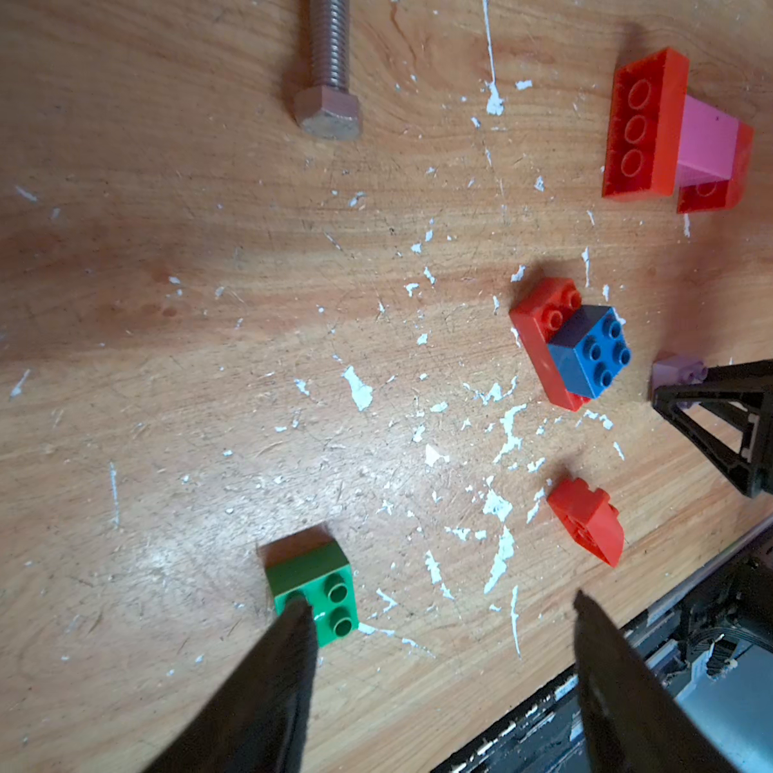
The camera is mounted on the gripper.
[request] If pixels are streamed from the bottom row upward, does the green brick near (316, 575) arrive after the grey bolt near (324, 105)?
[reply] no
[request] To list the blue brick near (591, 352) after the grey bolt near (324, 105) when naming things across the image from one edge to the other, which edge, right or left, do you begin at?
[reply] left
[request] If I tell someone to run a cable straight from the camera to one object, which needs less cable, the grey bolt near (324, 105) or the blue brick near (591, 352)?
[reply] the grey bolt
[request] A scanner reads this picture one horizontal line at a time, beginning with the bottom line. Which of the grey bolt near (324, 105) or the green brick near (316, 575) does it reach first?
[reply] the green brick
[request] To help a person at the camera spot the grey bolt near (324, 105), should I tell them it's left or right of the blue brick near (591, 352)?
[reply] left
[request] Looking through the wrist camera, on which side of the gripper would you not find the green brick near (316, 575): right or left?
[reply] right
